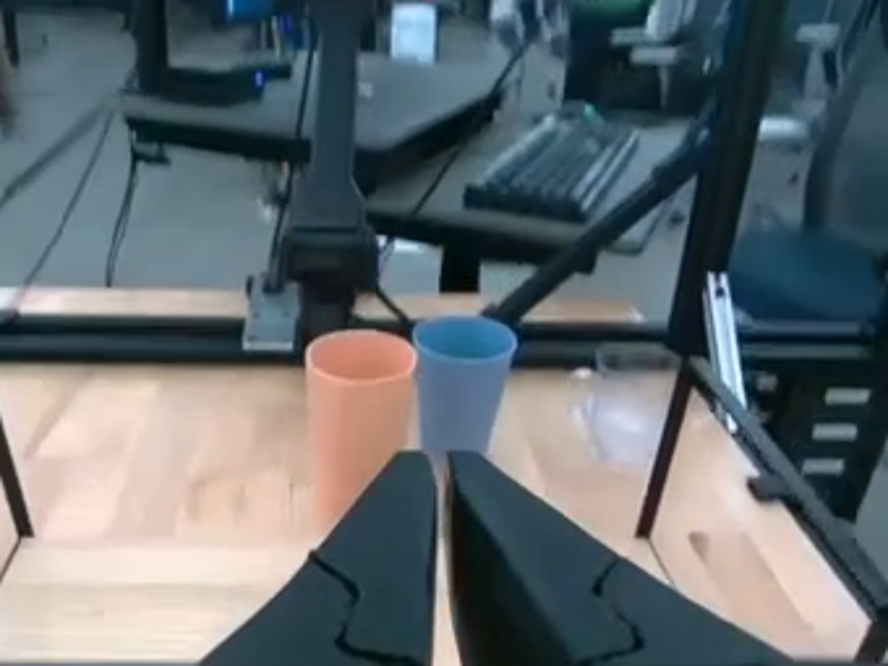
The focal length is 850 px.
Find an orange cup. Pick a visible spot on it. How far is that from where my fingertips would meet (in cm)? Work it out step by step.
Where the fingertips would meet: pixel (440, 496), depth ≈ 11.0 cm
Orange cup: pixel (359, 393), depth ≈ 56.8 cm
Ahead = object depth − fingertip depth = 56.8 − 11.0 = 45.8 cm
Right of the fingertips ≈ -1.2 cm
Down from the fingertips ≈ 1.1 cm
Total distance = √(ahead² + right² + down²) = √(45.8² + (-1.2)² + 1.1²) = 45.8 cm
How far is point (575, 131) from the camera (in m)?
1.365
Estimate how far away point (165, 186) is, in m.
4.058
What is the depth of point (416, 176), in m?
1.179
